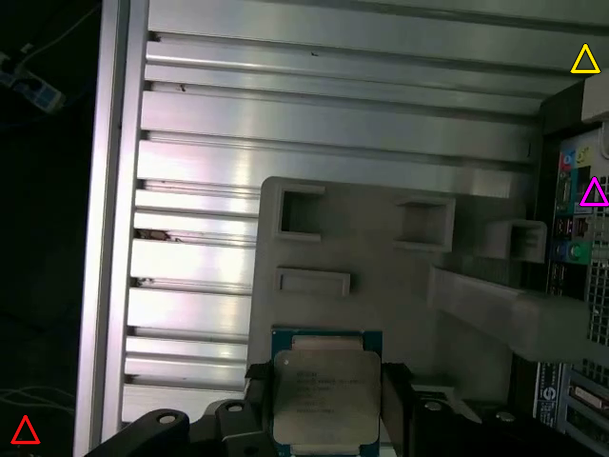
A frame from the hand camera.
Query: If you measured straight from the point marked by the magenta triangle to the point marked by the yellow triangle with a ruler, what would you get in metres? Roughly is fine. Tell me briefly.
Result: Just about 0.13 meters.
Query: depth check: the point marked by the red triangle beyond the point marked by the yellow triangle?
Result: Yes
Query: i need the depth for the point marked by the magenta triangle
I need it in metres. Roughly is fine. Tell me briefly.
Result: Looks like 0.26 meters.
